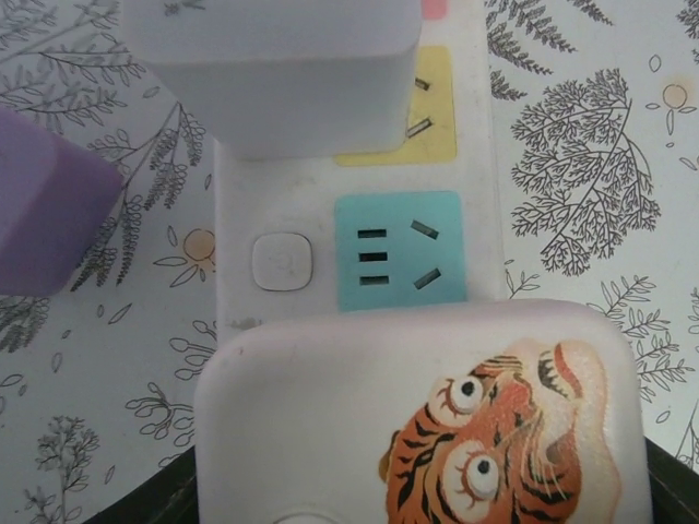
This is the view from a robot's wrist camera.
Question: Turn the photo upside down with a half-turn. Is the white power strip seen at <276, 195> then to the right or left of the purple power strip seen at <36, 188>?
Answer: left

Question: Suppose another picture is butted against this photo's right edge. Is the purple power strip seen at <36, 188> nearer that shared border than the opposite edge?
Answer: no

